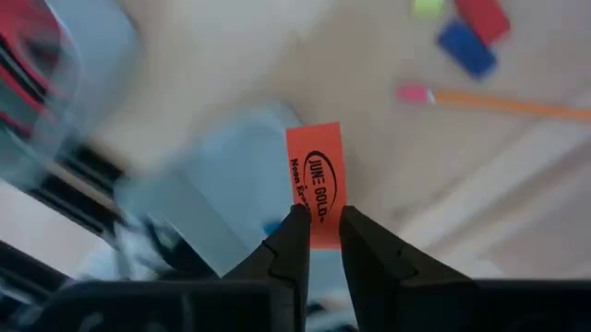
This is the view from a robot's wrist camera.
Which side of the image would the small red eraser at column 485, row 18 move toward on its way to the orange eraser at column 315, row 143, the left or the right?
left

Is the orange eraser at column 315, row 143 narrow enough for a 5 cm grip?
Yes

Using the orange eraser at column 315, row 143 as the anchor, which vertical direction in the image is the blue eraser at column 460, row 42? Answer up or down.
up

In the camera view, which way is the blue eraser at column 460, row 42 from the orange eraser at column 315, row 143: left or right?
right

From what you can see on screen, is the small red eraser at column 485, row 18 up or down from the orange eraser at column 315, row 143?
up

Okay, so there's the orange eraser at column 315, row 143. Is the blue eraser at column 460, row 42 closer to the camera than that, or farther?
farther

